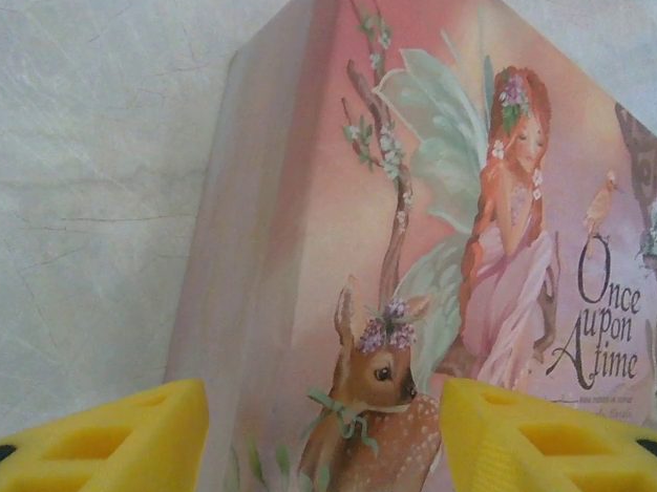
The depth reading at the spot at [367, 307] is 9.5cm.
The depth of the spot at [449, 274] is 11.1cm.
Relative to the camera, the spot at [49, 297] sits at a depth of 13.2cm.
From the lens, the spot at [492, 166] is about 12.0cm away.
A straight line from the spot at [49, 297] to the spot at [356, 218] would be 10.8cm long.
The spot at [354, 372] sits 9.4cm from the camera.
